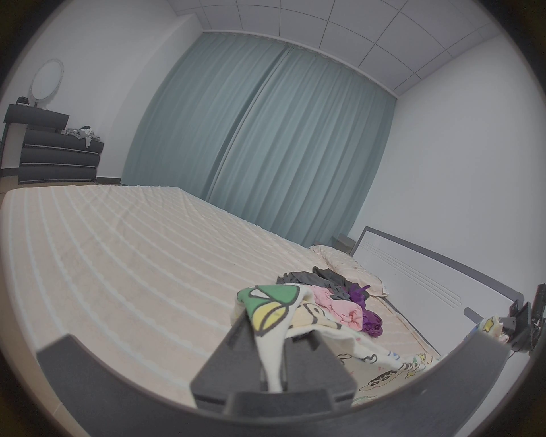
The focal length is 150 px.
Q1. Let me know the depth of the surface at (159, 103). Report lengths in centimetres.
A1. 144.3 cm

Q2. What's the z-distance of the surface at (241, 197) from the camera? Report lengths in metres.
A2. 1.644 m

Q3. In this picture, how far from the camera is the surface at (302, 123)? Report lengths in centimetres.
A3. 151.7 cm

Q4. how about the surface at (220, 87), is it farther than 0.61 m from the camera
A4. yes

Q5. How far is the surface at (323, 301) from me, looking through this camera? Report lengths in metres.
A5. 0.486 m

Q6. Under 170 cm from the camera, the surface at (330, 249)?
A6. yes

